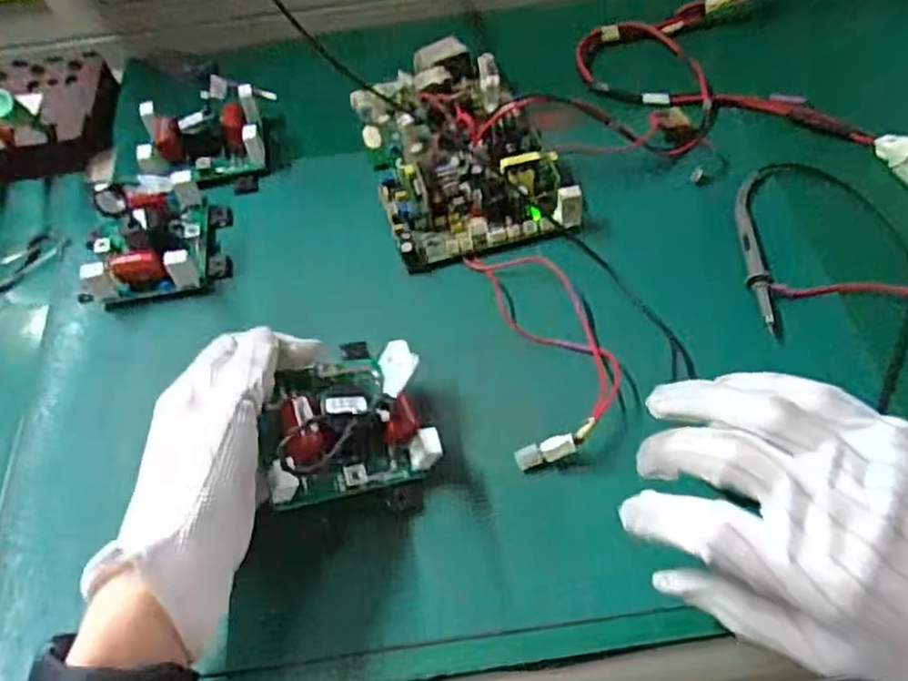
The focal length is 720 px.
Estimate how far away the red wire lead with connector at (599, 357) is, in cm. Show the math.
Edges: (520, 257), (571, 456)
Actual size ≈ 12.1 cm
Size in the image = sqrt((571 - 520)^2 + (456 - 257)^2) = 205 px
Depth = focal length * actual size / size in the image = 720 * 12.1 / 205 = 42.5 cm
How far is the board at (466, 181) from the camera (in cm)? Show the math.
Edges: (430, 43), (498, 250)
Actual size ≈ 15.7 cm
Size in the image = sqrt((498 - 430)^2 + (250 - 43)^2) = 218 px
Depth = focal length * actual size / size in the image = 720 * 15.7 / 218 = 51.9 cm
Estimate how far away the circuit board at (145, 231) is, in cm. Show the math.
Edges: (79, 267), (233, 266)
Actual size ≈ 10.1 cm
Size in the image = sqrt((233 - 79)^2 + (267 - 266)^2) = 154 px
Depth = focal length * actual size / size in the image = 720 * 10.1 / 154 = 47.2 cm
